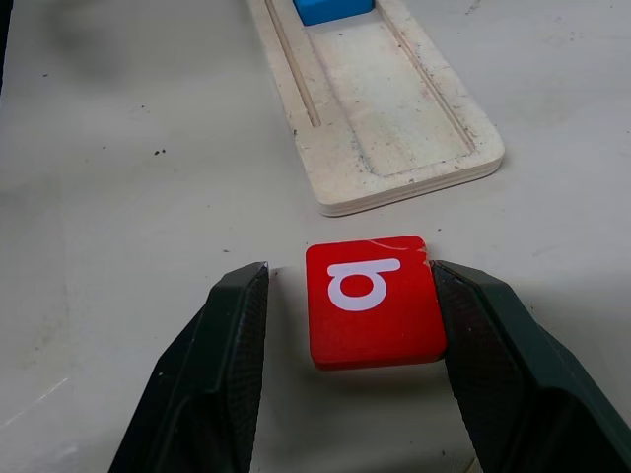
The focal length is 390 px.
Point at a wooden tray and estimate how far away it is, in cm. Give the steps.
Location: (381, 108)
Opposite edges: (285, 114), (447, 62)
Size in the image = √((447 - 285)² + (114 - 62)²) = 170 px
True size ≈ 6.2 cm
Depth = focal length · true size / size in the image = 390 · 6.2 / 170 = 14.2 cm
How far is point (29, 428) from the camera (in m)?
0.097
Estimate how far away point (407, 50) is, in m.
0.149
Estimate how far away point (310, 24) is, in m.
0.165
